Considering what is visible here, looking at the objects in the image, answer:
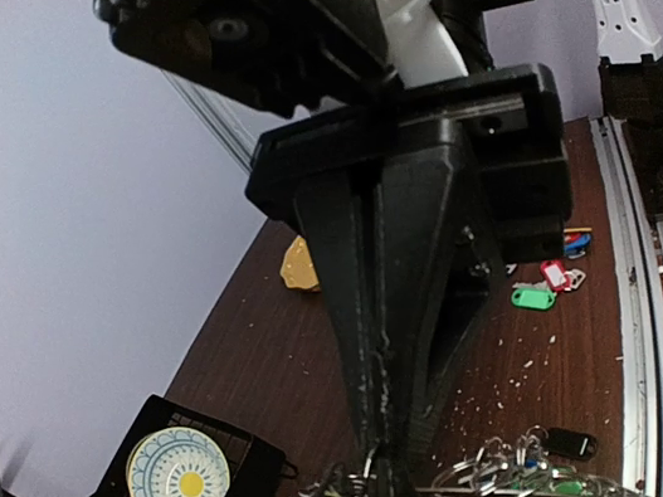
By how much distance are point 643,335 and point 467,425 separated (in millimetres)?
178

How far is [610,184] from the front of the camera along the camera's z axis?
429 mm

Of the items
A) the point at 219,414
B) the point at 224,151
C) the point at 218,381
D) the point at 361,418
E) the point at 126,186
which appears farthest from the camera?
the point at 224,151

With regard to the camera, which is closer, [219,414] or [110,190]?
[219,414]

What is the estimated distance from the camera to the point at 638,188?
392 mm

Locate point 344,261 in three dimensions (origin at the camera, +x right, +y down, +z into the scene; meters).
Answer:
(0.003, 0.003, 0.108)

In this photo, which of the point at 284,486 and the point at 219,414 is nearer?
the point at 284,486

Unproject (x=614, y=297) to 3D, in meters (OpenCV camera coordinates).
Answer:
(0.264, 0.045, 0.333)

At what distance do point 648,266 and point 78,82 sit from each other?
92.3 centimetres

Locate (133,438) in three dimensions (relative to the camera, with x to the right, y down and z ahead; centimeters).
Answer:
(-29.5, 27.5, 53.5)

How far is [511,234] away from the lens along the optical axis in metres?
0.130

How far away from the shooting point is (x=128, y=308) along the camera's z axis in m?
0.691

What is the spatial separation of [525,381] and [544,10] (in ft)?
1.638

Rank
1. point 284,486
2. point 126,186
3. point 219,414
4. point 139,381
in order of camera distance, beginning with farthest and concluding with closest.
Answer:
point 126,186, point 139,381, point 219,414, point 284,486

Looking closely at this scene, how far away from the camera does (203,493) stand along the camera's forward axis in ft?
1.376

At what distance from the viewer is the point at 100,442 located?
0.589 meters

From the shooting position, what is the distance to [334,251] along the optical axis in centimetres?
11.0

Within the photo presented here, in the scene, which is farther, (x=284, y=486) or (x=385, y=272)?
(x=284, y=486)

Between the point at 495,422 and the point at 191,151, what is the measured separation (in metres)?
0.774

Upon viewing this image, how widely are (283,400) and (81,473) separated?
39.9 centimetres

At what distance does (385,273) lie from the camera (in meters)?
0.100

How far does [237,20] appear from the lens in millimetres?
63
